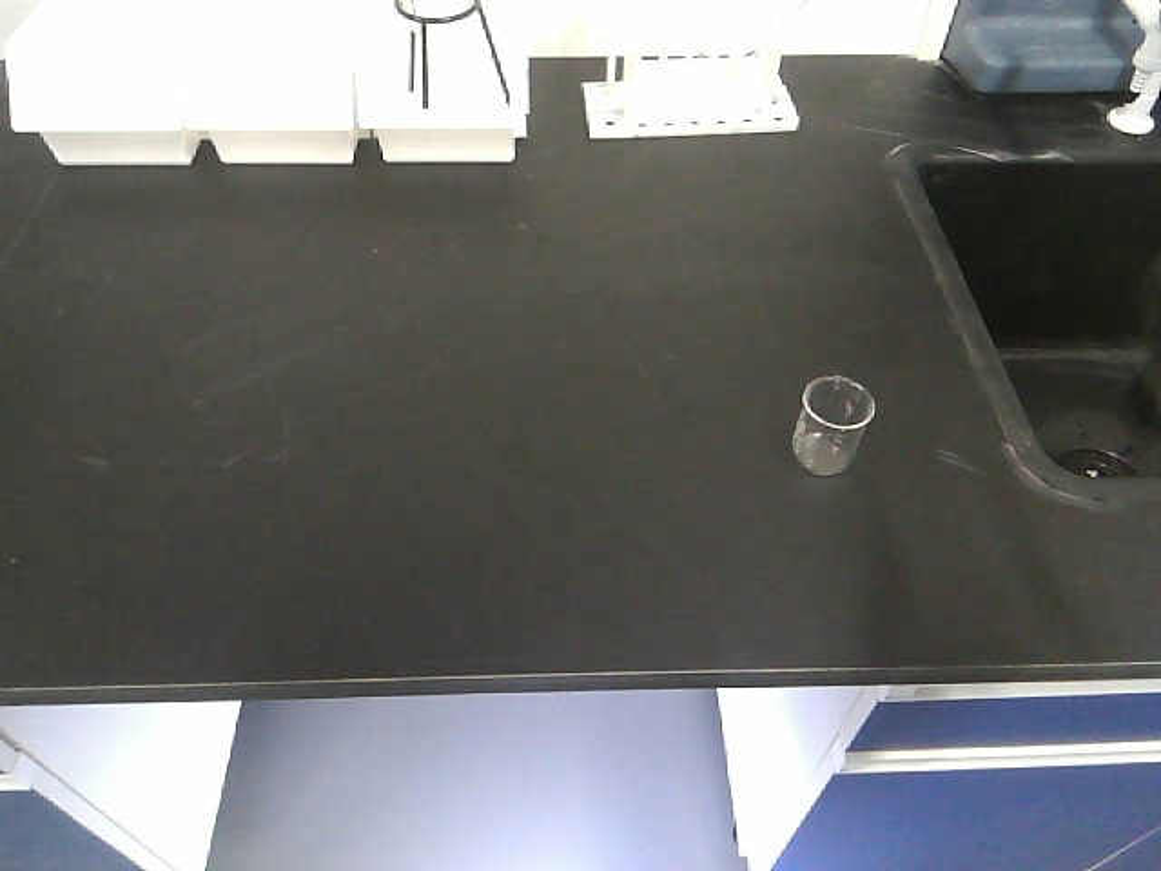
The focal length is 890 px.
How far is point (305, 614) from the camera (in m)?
0.573
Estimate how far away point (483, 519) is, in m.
0.617
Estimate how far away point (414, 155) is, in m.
0.881
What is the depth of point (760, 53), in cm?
87.8
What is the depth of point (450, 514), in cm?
62.2
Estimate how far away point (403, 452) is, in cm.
65.8
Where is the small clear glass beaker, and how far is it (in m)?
(833, 416), 0.634 m
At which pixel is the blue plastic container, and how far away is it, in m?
(989, 46), 0.962 m
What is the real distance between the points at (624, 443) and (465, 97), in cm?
50.9
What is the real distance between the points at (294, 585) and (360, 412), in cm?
14.9
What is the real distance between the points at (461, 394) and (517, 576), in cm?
16.9
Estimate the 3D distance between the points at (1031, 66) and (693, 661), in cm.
76.9
